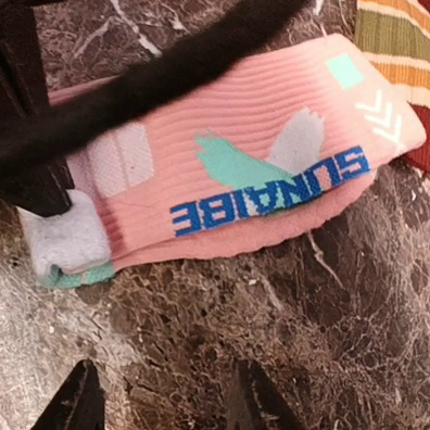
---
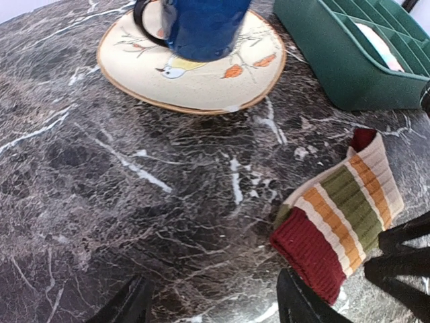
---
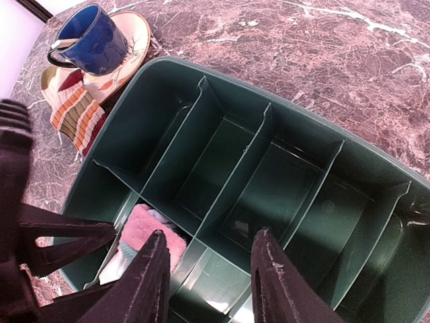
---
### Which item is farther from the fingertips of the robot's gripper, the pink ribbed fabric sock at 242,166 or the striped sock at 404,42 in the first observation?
the striped sock

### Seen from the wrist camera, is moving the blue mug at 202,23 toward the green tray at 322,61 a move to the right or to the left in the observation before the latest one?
right

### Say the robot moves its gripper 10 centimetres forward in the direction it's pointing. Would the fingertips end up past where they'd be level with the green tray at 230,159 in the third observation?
no

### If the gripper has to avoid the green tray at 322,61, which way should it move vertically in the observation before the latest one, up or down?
down

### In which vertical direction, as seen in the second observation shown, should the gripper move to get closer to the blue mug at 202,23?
up

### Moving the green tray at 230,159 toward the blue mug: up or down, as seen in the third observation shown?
up

